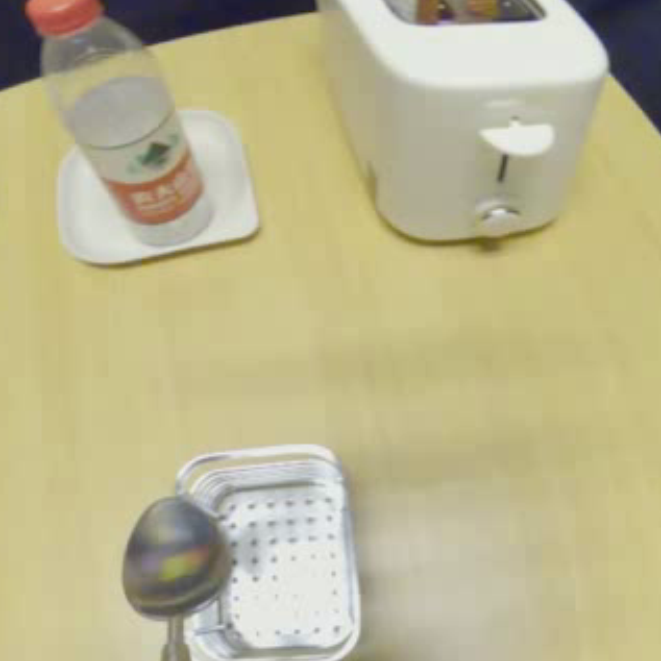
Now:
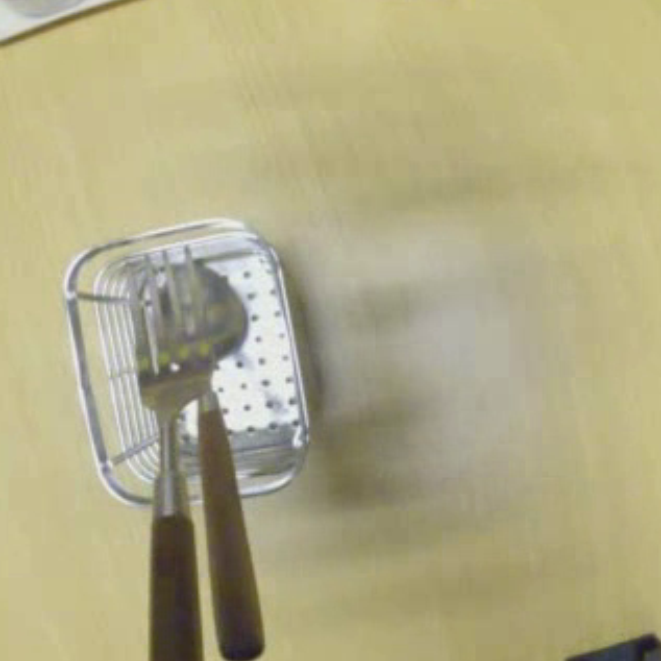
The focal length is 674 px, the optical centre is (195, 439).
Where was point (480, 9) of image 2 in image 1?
[519, 271]
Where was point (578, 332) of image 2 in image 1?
[581, 550]
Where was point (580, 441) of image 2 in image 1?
[579, 642]
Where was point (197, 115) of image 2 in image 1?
[281, 355]
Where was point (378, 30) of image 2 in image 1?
[435, 289]
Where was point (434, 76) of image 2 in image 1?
[478, 331]
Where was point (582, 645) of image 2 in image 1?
out of view
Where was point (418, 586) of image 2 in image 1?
out of view
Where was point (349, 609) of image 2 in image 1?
out of view
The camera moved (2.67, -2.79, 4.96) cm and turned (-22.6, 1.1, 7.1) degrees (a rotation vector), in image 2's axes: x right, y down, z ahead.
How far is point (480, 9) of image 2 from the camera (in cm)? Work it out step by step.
Same point in image 1: (519, 271)
Lens distortion: too large to triangulate
Estimated depth ≈ 25.8 cm
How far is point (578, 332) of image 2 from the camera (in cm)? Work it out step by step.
Same point in image 1: (581, 550)
Lens distortion: too large to triangulate
Estimated depth ≈ 27.8 cm
